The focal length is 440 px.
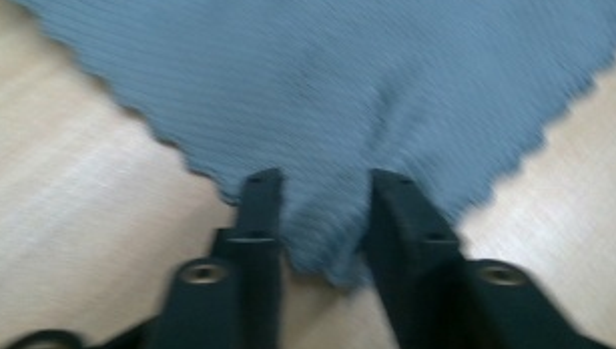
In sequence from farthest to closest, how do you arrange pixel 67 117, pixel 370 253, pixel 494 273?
pixel 67 117 → pixel 370 253 → pixel 494 273

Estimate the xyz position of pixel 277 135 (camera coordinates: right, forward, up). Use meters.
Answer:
(-0.009, 0.128, 0.011)

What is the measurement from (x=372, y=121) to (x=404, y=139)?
0.011 metres

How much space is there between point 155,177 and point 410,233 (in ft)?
0.247

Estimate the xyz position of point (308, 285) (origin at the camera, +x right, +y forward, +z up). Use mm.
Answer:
(0, 115, -30)

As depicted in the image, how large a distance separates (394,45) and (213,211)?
0.255 feet

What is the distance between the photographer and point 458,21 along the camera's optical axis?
14.8 centimetres

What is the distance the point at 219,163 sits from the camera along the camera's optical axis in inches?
4.86

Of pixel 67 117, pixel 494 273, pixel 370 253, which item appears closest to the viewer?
pixel 494 273

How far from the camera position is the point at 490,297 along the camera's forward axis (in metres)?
0.064

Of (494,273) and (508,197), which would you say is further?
(508,197)

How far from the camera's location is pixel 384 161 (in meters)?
0.129

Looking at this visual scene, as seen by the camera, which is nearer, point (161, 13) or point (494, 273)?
point (494, 273)

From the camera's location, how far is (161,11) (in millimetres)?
135

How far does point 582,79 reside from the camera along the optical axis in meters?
0.147

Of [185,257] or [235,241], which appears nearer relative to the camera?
[235,241]

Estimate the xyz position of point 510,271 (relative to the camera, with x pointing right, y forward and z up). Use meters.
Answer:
(0.032, 0.071, -0.015)

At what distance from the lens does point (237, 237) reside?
7.4 cm

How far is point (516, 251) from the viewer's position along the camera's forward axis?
0.421ft

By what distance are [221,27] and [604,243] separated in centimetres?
13.3

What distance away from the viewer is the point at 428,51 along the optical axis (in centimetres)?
14.3

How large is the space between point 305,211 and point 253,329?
0.112 ft

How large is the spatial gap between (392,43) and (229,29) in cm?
5.2
